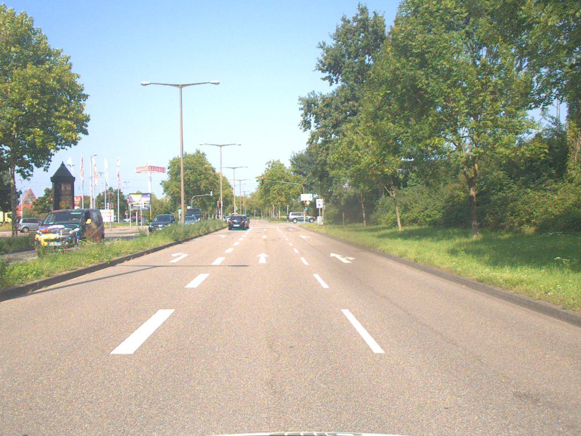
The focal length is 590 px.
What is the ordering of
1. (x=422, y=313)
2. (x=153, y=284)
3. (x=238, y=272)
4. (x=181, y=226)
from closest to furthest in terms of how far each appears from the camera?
(x=422, y=313)
(x=153, y=284)
(x=238, y=272)
(x=181, y=226)

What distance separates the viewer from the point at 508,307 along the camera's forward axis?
9.89m

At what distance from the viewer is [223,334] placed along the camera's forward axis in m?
7.55

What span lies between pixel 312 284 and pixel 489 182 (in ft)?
74.7

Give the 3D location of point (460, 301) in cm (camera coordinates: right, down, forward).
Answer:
(306, 142, 1059)

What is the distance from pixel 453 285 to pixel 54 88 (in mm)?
27492

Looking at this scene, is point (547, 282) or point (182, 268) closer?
point (547, 282)

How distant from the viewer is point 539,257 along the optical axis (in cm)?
1508

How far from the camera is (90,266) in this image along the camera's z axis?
15.4m

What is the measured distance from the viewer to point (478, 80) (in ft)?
71.9

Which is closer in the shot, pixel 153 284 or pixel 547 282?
pixel 547 282

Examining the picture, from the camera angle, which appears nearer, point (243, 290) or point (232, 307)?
point (232, 307)

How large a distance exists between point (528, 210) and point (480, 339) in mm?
20432

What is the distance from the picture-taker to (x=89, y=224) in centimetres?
2524

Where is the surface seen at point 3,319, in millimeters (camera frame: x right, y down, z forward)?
(-4175, 1411, 8511)

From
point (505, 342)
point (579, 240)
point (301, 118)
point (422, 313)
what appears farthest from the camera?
point (301, 118)

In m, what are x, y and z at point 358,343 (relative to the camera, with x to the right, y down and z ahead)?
(0.81, 1.43, 7.03)

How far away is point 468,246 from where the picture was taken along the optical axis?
20.1 meters

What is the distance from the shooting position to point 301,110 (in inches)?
2407

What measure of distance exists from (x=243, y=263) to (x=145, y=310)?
31.3 ft

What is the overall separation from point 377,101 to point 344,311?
15.9 metres

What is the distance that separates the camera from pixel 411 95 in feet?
84.6

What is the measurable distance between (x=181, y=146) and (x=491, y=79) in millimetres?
23409
